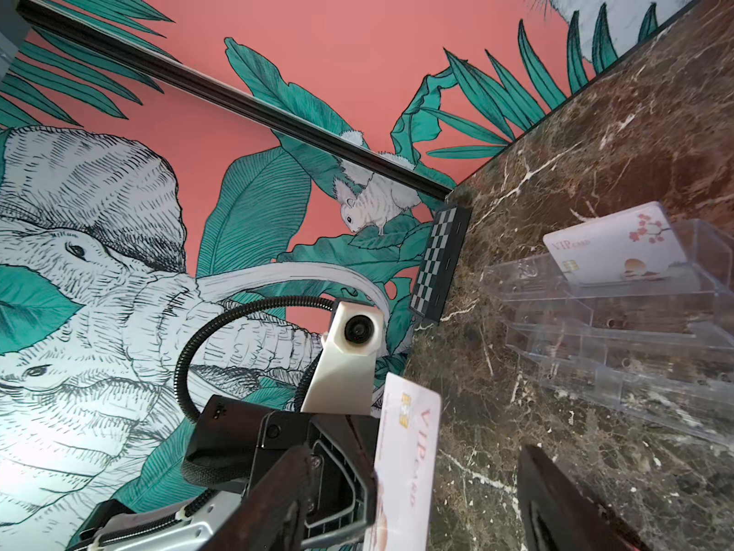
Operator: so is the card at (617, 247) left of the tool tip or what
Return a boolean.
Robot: False
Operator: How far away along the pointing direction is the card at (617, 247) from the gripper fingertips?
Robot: 12.6 cm.
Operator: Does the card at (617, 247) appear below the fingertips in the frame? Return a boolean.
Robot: False.
